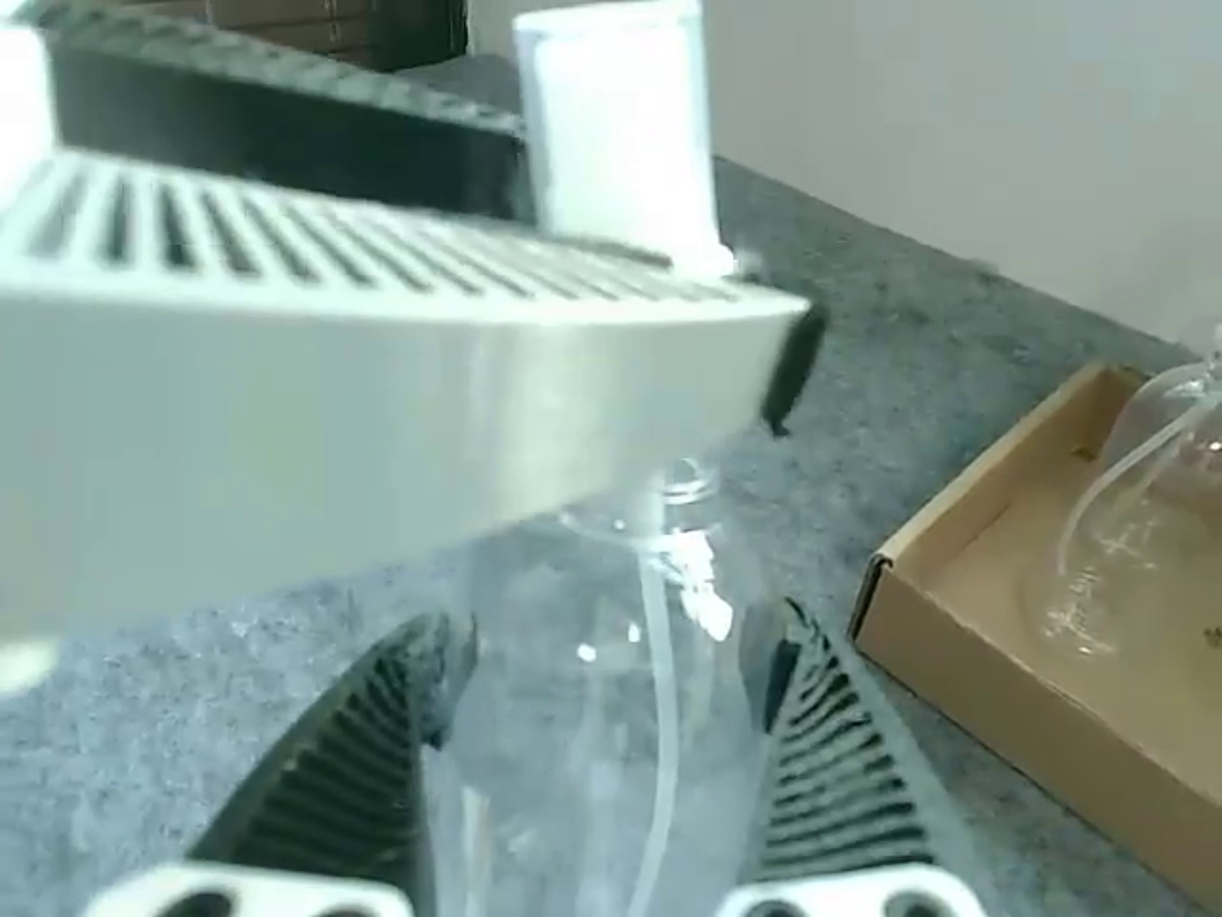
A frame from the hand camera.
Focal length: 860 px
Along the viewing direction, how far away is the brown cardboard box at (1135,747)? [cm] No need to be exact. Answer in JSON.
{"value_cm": 21}
